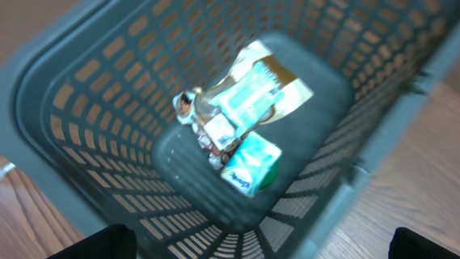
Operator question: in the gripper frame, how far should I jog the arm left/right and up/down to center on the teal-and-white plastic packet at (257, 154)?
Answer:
3 mm left / 91 mm down
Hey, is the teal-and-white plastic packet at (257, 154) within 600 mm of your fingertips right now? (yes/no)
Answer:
yes
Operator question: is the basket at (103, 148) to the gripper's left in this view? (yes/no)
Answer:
yes
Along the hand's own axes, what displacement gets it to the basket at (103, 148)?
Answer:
194 mm left / 73 mm down / 218 mm forward
